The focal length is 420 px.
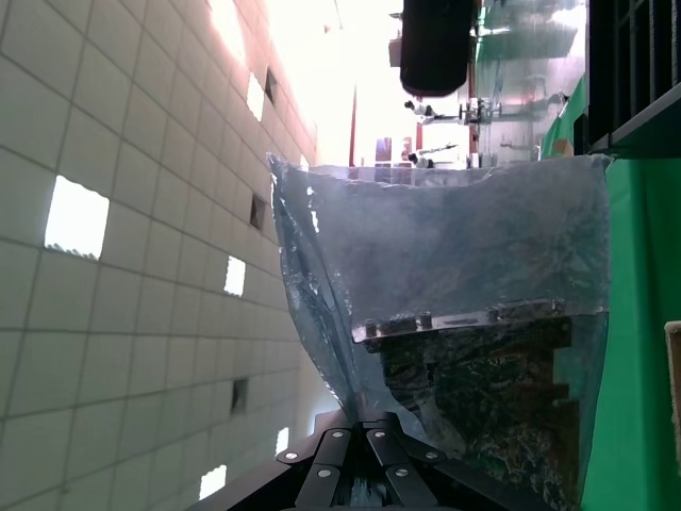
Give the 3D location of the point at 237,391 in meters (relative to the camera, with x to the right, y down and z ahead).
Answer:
(-1.427, 1.964, 5.949)

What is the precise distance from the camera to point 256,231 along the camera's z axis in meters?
6.512

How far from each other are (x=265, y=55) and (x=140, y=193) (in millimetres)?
3862

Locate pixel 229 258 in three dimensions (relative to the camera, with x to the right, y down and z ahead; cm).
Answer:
(-147.8, 6.1, 569.6)

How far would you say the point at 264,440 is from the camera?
22.244 ft

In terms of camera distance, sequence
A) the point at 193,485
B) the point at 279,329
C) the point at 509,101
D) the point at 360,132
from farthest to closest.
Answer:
the point at 360,132, the point at 279,329, the point at 509,101, the point at 193,485

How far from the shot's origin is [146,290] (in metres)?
4.109

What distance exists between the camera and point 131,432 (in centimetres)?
390.8

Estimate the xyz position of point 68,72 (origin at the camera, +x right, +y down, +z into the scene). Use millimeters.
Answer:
(-2113, -1418, 3240)

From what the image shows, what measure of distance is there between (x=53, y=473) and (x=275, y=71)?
20.802ft

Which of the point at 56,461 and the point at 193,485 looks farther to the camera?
the point at 193,485

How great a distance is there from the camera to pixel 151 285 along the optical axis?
13.764 feet

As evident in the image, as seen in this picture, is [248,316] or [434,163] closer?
[248,316]

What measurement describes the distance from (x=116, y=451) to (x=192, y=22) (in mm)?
4615

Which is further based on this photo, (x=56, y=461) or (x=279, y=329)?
(x=279, y=329)

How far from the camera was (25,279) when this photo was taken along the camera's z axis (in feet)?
9.529

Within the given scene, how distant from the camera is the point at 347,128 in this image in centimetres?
881.7

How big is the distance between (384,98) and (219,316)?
18.289ft

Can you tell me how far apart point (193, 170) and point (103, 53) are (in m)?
1.537

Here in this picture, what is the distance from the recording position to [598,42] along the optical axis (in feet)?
1.758

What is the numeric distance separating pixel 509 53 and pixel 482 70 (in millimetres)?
2140

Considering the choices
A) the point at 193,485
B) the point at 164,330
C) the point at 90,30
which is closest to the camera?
the point at 90,30

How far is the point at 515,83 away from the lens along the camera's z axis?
5.160 meters
